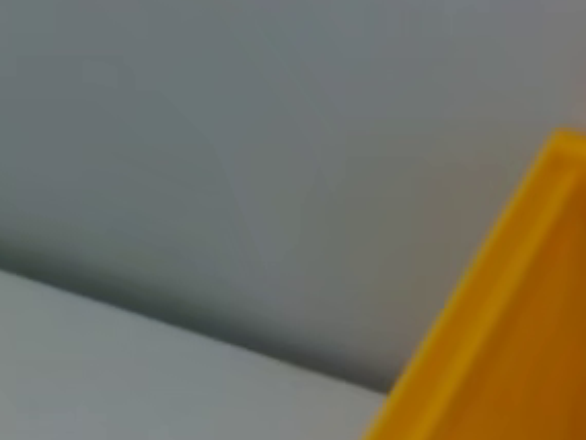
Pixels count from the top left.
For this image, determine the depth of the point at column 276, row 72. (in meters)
Approx. 0.359m.

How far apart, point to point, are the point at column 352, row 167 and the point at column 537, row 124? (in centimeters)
Approx. 6.3cm.

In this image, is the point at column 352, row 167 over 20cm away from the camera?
Yes.

